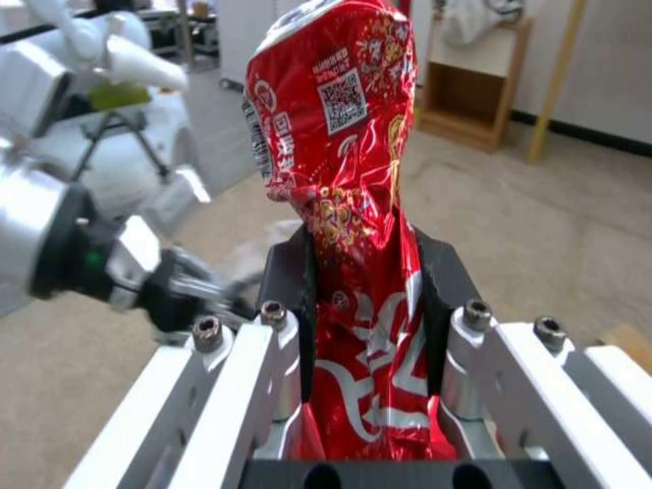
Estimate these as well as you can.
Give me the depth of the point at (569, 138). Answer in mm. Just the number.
1733
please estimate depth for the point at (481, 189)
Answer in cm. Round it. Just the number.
137
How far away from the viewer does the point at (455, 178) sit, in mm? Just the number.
1417
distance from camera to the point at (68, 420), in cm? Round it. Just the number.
68
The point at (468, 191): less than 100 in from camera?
yes
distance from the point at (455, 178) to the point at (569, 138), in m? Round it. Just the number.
0.82
